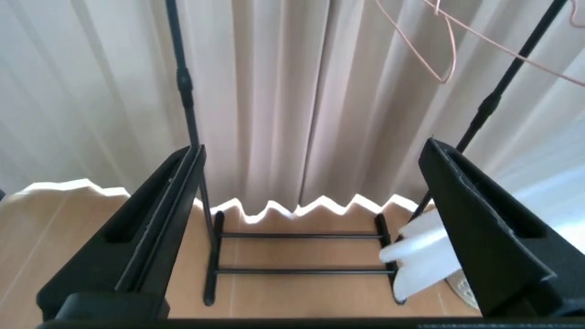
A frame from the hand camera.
- Estimate the distance between the camera and the spot at pixel column 415, row 201. (in centimeters)
- around 145 centimetres
- From the camera's point of view, which is nearer: the spot at pixel column 347, row 194 or the spot at pixel column 326, row 138?
- the spot at pixel column 326, row 138
- depth from camera for the spot at pixel column 268, row 135
(in centimeters)
- around 112 centimetres
- Any idea how far the spot at pixel column 326, row 138 is from the spot at pixel column 305, row 41, in centimeters?
- around 39 centimetres
- Could you figure out which of the spot at pixel column 44, row 215 and the spot at pixel column 305, row 41 is farther away?
- the spot at pixel column 44, row 215
- Quick sanity check: the spot at pixel column 98, row 176 more than 61 centimetres out from the camera?
- yes
- The spot at pixel column 98, row 176 from the spot at pixel column 268, row 135, distance, in centimeters?
- around 83 centimetres
